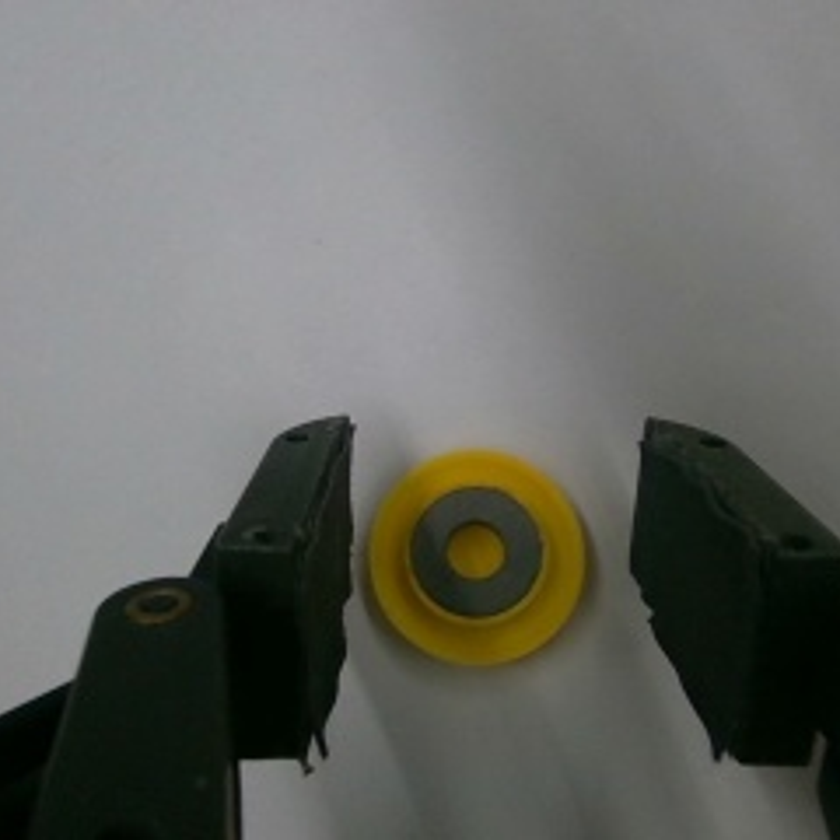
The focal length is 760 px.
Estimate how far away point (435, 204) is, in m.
0.131
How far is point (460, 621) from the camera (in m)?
0.104
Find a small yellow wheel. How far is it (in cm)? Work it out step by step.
Location: (474, 540)
Opposite edges: (369, 558), (582, 558)
Apparent size = 582 - 369 = 213 px
True size: about 3.0 cm
Depth = focal length * true size / apparent size = 760 * 3.0 / 213 = 10.7 cm
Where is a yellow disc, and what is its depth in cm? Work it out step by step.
Location: (495, 638)
Opposite edges: (369, 558), (582, 558)
Apparent size = 582 - 369 = 213 px
True size: about 3.0 cm
Depth = focal length * true size / apparent size = 760 * 3.0 / 213 = 10.7 cm
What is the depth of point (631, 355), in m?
0.121
